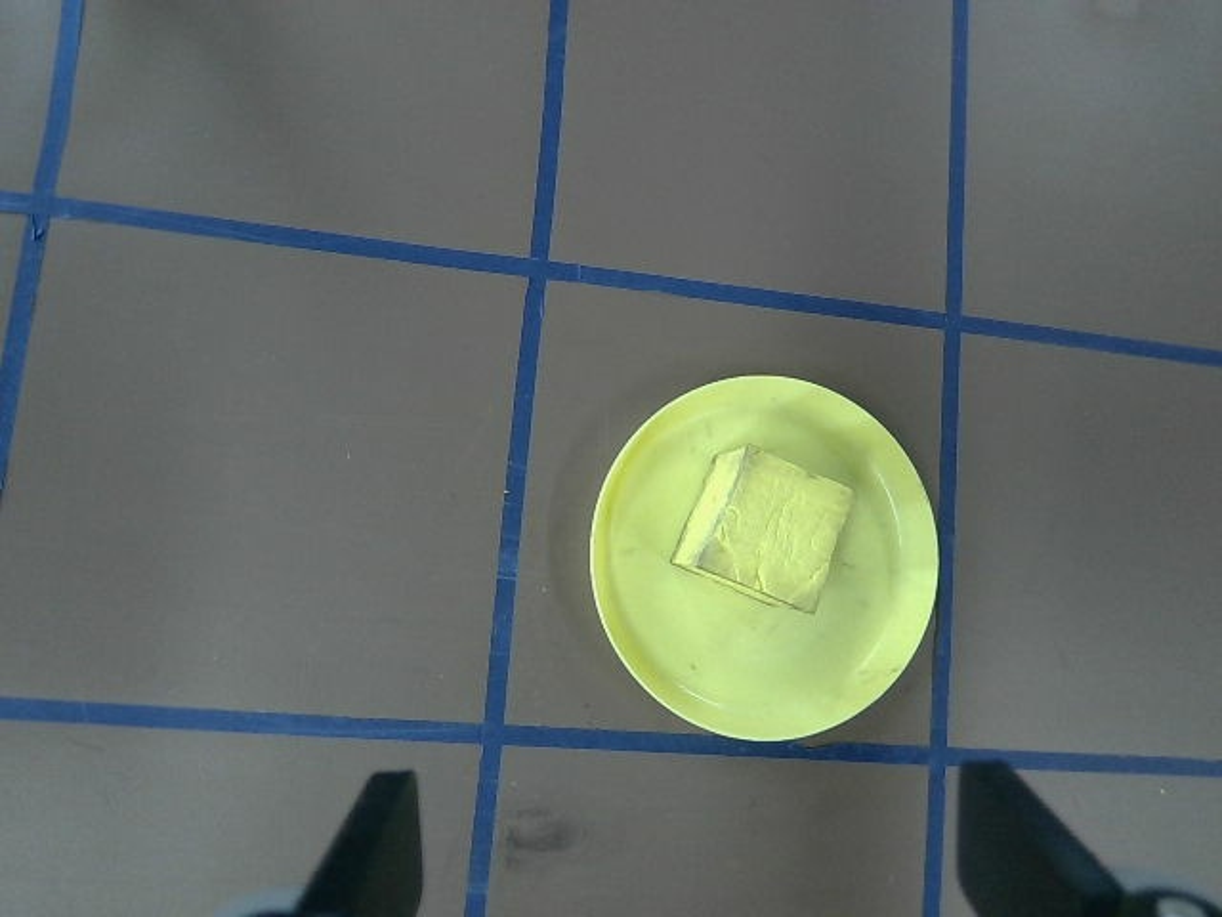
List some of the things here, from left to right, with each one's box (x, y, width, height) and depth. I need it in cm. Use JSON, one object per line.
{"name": "yellow plate", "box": [590, 376, 348, 365], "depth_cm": 45.2}
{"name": "yellow cube", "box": [672, 445, 181, 166], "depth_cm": 40.3}

